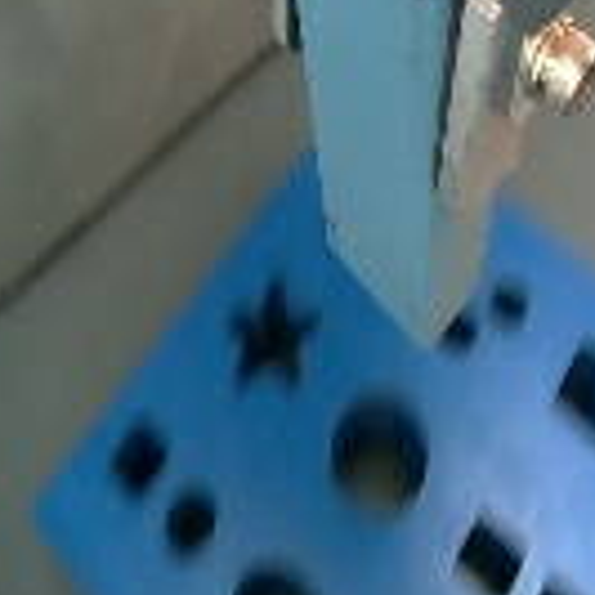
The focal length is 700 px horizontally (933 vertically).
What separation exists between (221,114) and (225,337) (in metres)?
0.154

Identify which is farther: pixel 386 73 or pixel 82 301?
pixel 82 301

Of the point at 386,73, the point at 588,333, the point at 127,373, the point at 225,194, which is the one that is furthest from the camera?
the point at 225,194

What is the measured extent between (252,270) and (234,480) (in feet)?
0.258

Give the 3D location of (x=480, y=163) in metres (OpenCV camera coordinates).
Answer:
(0.035, -0.019, 0.129)

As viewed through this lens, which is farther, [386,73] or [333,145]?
[333,145]

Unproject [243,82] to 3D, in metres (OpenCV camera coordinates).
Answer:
(-0.035, -0.105, 0.454)

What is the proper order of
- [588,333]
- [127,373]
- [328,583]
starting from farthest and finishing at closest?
[127,373] > [588,333] > [328,583]

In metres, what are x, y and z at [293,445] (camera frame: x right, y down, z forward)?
(-0.002, 0.047, 0.309)

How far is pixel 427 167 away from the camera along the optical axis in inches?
5.44

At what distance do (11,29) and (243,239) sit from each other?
0.164 meters

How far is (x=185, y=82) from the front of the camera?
437mm

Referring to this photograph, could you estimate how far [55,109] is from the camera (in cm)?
40.5

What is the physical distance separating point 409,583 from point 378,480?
2.61 inches

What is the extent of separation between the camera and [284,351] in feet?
1.219

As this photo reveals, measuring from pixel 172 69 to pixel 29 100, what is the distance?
84 millimetres

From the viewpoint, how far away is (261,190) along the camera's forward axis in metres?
0.421

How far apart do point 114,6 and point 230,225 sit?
0.391ft

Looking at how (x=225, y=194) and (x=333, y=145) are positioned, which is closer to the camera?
(x=333, y=145)

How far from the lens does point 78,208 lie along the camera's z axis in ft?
1.372

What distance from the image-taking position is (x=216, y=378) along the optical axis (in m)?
0.324

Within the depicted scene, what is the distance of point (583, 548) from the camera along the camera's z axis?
0.281 metres

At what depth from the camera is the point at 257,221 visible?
0.355 meters
